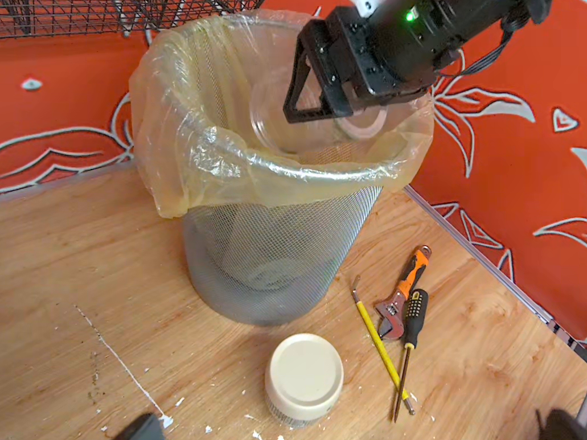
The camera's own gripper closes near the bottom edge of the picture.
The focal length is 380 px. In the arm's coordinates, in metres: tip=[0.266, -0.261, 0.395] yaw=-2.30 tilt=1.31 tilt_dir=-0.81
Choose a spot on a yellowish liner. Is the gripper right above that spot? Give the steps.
Yellowish liner: at (208, 156)
Spot straight below the gripper: below the picture
Offset right in the picture ≈ -0.083 m
Offset up in the picture ≈ 0.211 m
Picture right, in the arm's axes = (cos(yaw), sin(yaw)) = (cos(-2.30), sin(-2.30)) = (-0.666, -0.746)
Picture up, in the arm's axes = (-sin(yaw), cos(yaw)) = (0.746, -0.666)
Move = offset right × picture right + offset up × picture up = -0.083 × (-0.666, -0.746) + 0.211 × (0.746, -0.666) = (0.213, -0.079) m
Target = tip + move = (0.266, -0.261) + (0.213, -0.079) = (0.479, -0.340) m
Length of the move = √(0.213² + (-0.079)²) = 0.227 m
Lined up (within 0.02 m)? 0.227 ≥ 0.02, so no
